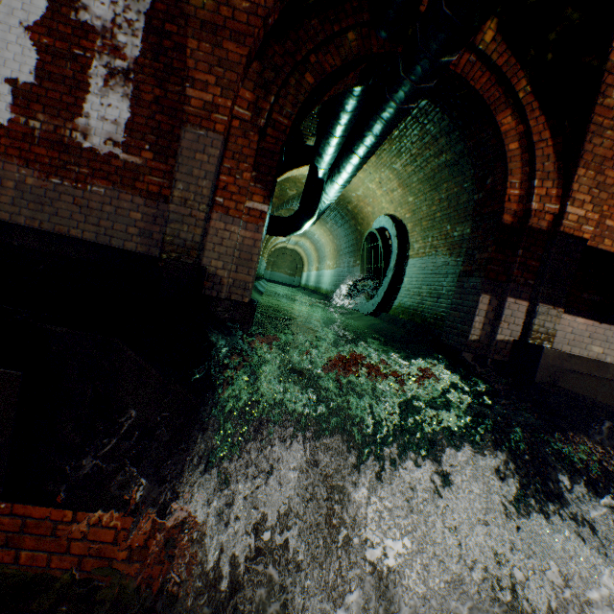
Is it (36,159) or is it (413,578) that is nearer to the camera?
(413,578)

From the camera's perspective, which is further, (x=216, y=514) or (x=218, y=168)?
(x=218, y=168)

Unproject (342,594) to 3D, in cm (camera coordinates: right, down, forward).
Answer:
(26, 211, 226)

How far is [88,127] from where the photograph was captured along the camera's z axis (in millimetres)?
3588

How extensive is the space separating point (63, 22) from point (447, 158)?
20.8ft

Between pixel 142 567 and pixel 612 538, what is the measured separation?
3135 mm

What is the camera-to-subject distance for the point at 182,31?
3.60m

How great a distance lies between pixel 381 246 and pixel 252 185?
6.27 metres

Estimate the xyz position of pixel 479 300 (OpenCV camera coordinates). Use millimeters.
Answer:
(2485, -90, 4430)

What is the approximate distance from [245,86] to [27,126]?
253 cm

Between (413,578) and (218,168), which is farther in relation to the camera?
(218,168)

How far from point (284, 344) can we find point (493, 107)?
4271mm

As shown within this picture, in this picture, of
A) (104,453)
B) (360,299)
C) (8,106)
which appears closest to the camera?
(104,453)

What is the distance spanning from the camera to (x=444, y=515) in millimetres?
2205

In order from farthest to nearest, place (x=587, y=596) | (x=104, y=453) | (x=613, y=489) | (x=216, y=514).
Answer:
(x=587, y=596), (x=613, y=489), (x=216, y=514), (x=104, y=453)

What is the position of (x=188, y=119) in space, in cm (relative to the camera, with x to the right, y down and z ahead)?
(-135, -214, 350)

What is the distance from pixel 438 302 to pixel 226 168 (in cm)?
512

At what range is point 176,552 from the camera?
73.9 inches

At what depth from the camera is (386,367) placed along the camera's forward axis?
4.89 m

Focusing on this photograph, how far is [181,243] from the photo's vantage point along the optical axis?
366cm

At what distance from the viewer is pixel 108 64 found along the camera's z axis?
355cm

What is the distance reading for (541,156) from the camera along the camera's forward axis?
414cm

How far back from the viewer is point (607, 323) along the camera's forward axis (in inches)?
183
